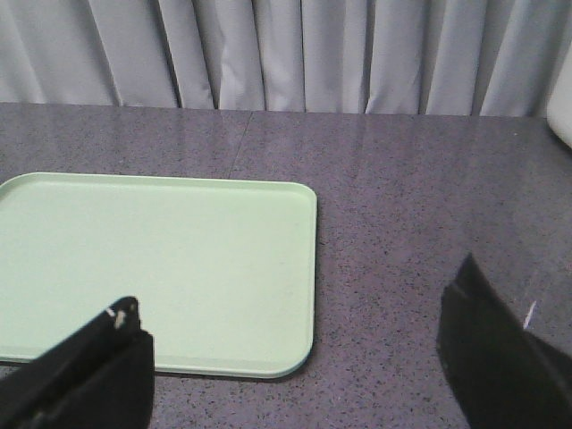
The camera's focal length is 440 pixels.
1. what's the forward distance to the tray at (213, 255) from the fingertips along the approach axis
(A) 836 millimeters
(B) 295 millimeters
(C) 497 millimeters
B
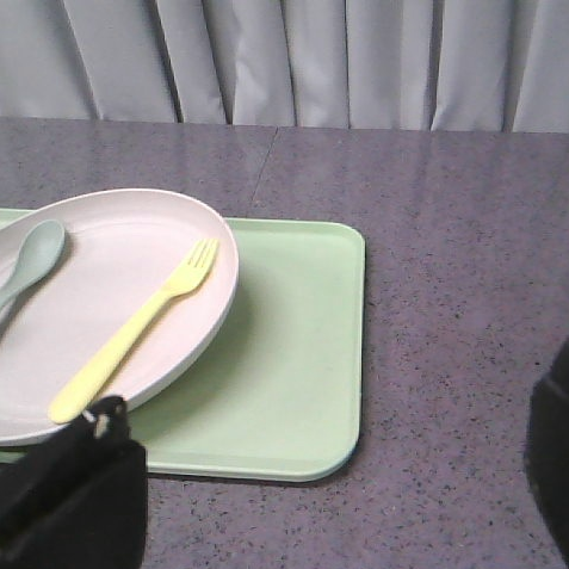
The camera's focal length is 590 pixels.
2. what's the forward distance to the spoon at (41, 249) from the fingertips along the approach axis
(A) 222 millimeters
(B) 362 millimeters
B
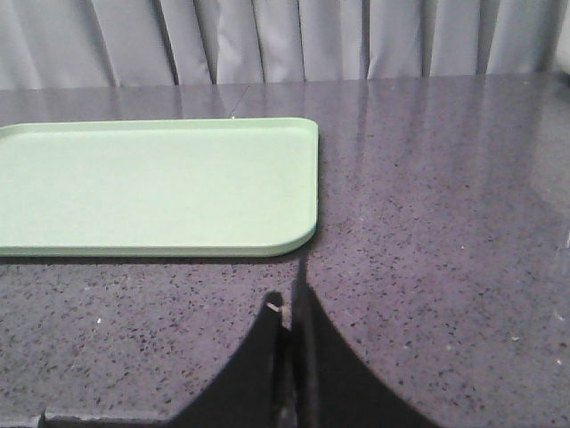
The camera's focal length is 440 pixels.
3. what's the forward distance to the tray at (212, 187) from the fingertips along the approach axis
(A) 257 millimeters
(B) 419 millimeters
A
